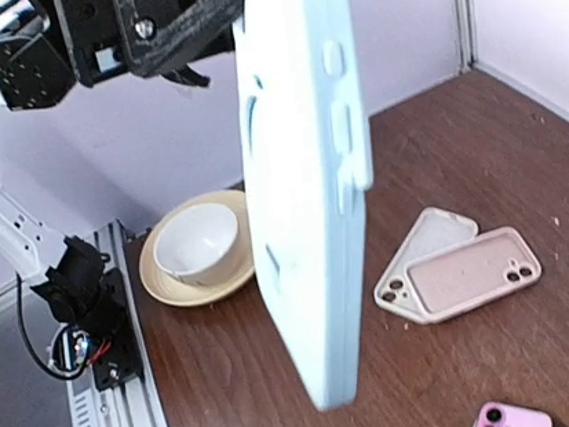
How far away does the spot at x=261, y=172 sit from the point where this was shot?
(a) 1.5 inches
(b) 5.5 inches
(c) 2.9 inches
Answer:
(b) 5.5 inches
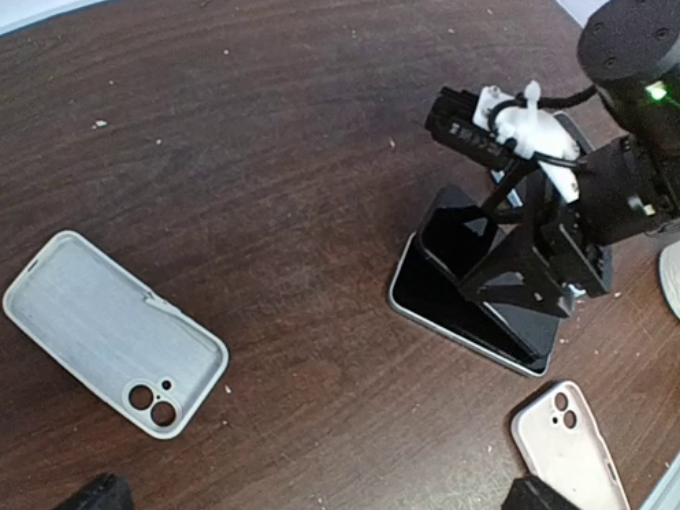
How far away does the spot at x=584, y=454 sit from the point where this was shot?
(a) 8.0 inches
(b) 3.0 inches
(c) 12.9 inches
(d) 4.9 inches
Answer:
(c) 12.9 inches
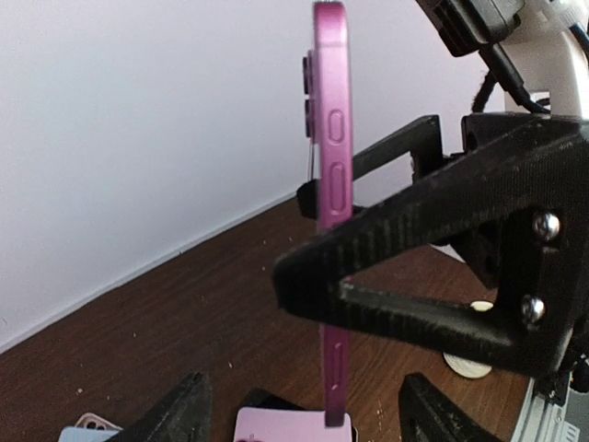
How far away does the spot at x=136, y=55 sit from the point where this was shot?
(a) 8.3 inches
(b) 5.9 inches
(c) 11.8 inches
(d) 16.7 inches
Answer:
(d) 16.7 inches
